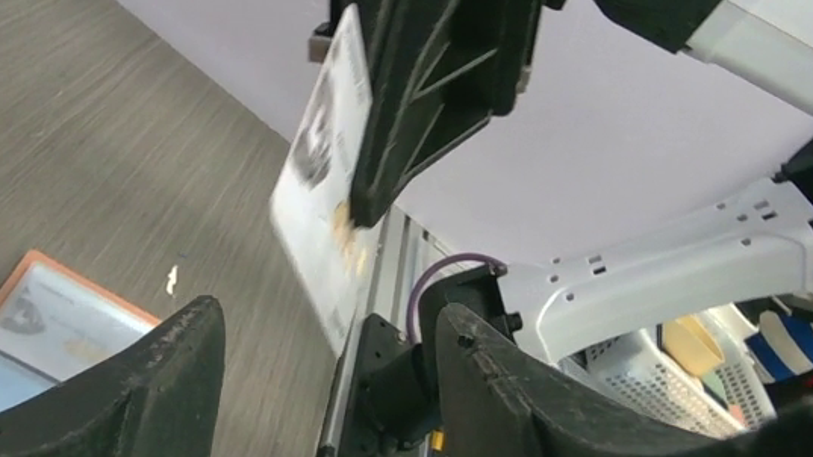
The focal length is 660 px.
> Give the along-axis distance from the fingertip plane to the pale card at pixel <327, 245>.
Approx. 1.6 cm
